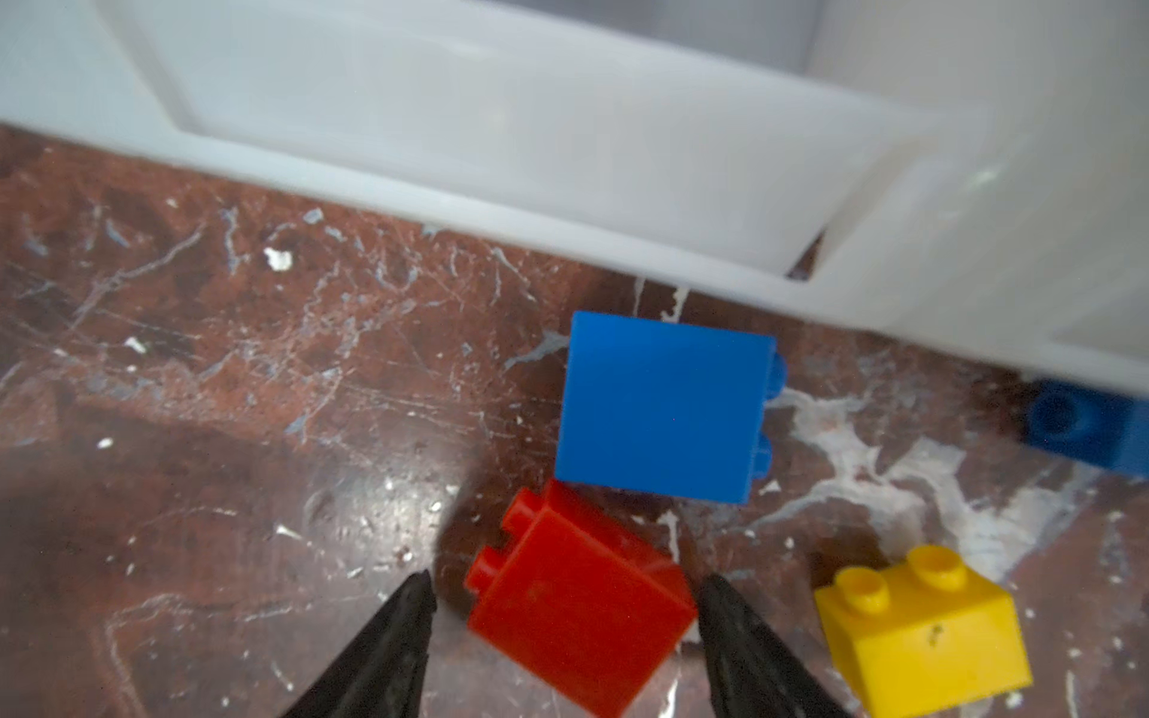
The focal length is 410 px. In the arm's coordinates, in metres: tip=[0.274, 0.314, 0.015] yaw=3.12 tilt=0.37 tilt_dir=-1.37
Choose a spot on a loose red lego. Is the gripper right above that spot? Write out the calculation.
Loose red lego: pixel (578, 615)
Where the gripper would land: (556, 592)
Offset right in the picture ≈ 0.006 m
Offset up in the picture ≈ 0.002 m
Picture right, in the arm's axes = (cos(yaw), sin(yaw)) = (cos(3.12), sin(3.12)) = (-1.000, 0.022)
Picture up, in the arm's axes = (-sin(yaw), cos(yaw)) = (-0.022, -1.000)
Move = offset right * picture right + offset up * picture up = 0.006 * (-1.000, 0.022) + 0.002 * (-0.022, -1.000) = (-0.006, -0.002) m
New position = tip + move = (0.274, 0.314) + (-0.006, -0.002) = (0.268, 0.312) m
Length of the move = sqrt((-0.006)^2 + (-0.002)^2) = 0.006 m
Lined up (within 0.02 m)? 0.006 < 0.02, so yes
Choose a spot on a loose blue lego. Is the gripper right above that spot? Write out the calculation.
Loose blue lego: pixel (659, 404)
Where the gripper would land: (556, 592)
Offset right in the picture ≈ 0.021 m
Offset up in the picture ≈ 0.044 m
Picture right, in the arm's axes = (cos(yaw), sin(yaw)) = (cos(3.12), sin(3.12)) = (-1.000, 0.022)
Picture up, in the arm's axes = (-sin(yaw), cos(yaw)) = (-0.022, -1.000)
Move = offset right * picture right + offset up * picture up = 0.021 * (-1.000, 0.022) + 0.044 * (-0.022, -1.000) = (-0.022, -0.044) m
New position = tip + move = (0.274, 0.314) + (-0.022, -0.044) = (0.252, 0.270) m
Length of the move = sqrt((-0.022)^2 + (-0.044)^2) = 0.049 m
Lined up (within 0.02 m)? 0.049 >= 0.02, so no
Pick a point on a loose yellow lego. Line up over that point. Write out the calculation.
Loose yellow lego: pixel (920, 635)
Where the gripper would land: (556, 592)
Offset right in the picture ≈ 0.075 m
Offset up in the picture ≈ 0.001 m
Picture right, in the arm's axes = (cos(yaw), sin(yaw)) = (cos(3.12), sin(3.12)) = (-1.000, 0.022)
Picture up, in the arm's axes = (-sin(yaw), cos(yaw)) = (-0.022, -1.000)
Move = offset right * picture right + offset up * picture up = 0.075 * (-1.000, 0.022) + 0.001 * (-0.022, -1.000) = (-0.075, 0.001) m
New position = tip + move = (0.274, 0.314) + (-0.075, 0.001) = (0.199, 0.315) m
Length of the move = sqrt((-0.075)^2 + 0.001^2) = 0.075 m
Lined up before moving (within 0.02 m)? 0.075 >= 0.02, so no
